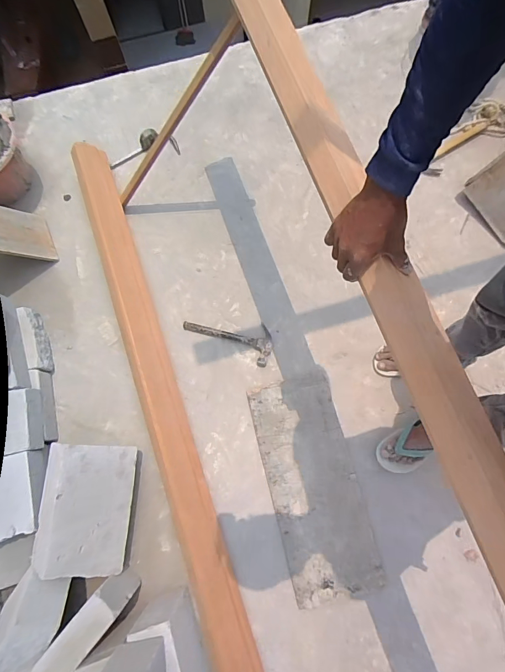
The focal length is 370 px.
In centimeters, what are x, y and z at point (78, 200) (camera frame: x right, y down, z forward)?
(-58.2, -45.3, 123.0)

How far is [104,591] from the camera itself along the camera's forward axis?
855mm

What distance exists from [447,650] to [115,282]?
136.0 centimetres

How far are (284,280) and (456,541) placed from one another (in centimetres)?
88.8

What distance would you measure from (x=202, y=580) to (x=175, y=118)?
1.195 meters

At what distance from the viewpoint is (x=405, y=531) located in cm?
101.2

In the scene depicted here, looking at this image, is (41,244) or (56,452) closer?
(56,452)

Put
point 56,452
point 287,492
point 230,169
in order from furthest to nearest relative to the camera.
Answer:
1. point 230,169
2. point 287,492
3. point 56,452

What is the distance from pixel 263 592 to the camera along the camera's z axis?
0.949 metres

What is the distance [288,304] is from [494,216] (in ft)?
2.284

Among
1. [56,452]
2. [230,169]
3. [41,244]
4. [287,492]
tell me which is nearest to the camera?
[56,452]

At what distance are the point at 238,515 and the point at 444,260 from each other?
998 millimetres

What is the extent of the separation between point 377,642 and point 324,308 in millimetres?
906

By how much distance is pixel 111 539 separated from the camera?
91.1 cm

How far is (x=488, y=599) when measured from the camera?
3.124 feet

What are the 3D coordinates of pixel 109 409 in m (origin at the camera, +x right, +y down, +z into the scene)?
(-0.422, 0.216, 1.089)

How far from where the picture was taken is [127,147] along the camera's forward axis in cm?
129.7

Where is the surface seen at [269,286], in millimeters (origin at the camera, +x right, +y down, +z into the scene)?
(54, -161, 1185)

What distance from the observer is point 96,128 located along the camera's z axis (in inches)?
51.19

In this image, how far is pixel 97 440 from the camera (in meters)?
1.068

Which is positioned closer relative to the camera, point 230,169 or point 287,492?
point 287,492

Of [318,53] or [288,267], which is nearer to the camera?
[288,267]

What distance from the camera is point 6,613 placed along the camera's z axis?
0.812m
